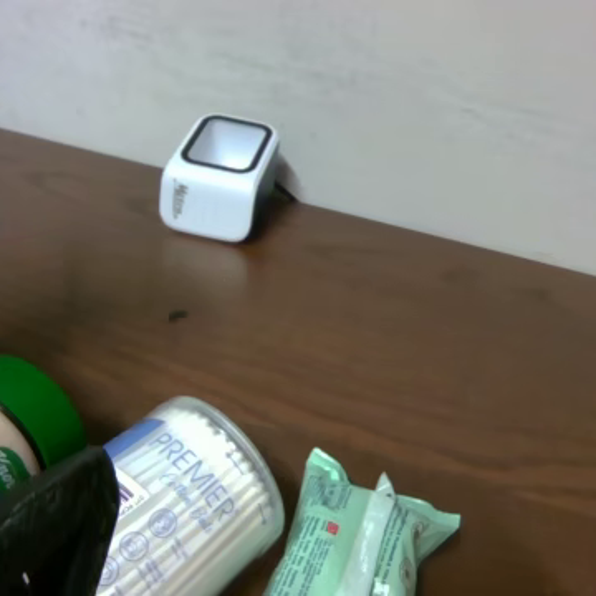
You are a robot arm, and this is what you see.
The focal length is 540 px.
Question: Quick one: tapping the white cube scanner to move it nearer the long green plastic packet at <368, 532>. left or right side, as seen in the image? Answer in JSON.
Answer: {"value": "left"}

Question: To keep clear of the white cube scanner, which way should the gripper head, left or right, from the camera's view? Answer in JSON.
Answer: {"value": "right"}

Question: Using a depth slice that isolates whichever of the long green plastic packet at <368, 532> and the white cube scanner is nearer, would the slice contain the white cube scanner? Answer in JSON.
Answer: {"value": "no"}

